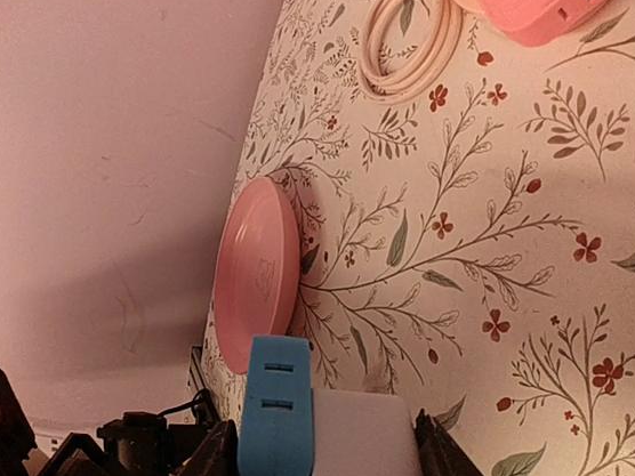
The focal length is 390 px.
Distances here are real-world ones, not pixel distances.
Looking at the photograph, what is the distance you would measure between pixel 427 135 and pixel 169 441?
448mm

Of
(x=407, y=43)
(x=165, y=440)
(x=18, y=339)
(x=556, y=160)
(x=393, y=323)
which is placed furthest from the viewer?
(x=18, y=339)

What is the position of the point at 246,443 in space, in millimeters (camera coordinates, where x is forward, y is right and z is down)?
(75, -16, 44)

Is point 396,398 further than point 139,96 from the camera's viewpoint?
No

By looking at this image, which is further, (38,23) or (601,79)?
(38,23)

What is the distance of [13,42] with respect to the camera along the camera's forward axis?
41.2 centimetres

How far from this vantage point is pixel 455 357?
177 mm

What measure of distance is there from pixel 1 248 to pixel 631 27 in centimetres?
72.3

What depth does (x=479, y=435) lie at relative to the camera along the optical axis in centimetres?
15.4

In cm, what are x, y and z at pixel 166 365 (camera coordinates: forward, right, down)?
(63.7, -27.1, 22.8)

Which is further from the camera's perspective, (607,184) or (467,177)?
(467,177)

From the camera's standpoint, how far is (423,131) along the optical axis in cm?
22.4

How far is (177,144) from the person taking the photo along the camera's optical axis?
1.888 ft

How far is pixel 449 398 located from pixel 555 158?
0.408 ft

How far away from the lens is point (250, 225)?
1.441 ft

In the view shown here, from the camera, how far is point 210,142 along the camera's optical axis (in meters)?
0.60

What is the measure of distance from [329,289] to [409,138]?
12.4 cm

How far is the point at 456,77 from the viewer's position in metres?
0.20

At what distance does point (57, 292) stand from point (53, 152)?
222 mm

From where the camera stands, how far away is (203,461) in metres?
0.07

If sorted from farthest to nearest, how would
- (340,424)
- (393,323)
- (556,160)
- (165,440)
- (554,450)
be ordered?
(165,440) > (393,323) > (556,160) > (554,450) > (340,424)

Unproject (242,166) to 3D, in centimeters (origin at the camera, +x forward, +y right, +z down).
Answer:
(54.3, -10.7, -10.2)

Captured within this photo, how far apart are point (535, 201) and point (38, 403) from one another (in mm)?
777
